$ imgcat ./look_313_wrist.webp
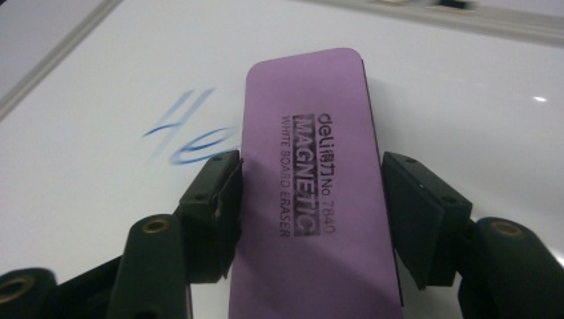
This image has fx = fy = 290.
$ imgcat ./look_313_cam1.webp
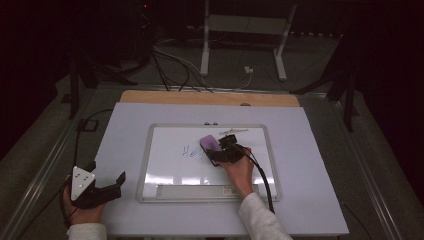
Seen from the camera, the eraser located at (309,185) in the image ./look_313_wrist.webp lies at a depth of 8.7 centimetres.
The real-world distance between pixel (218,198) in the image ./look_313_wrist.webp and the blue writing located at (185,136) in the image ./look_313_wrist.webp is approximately 9.5 centimetres.
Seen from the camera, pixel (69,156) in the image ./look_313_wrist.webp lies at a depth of 17.2 centimetres.
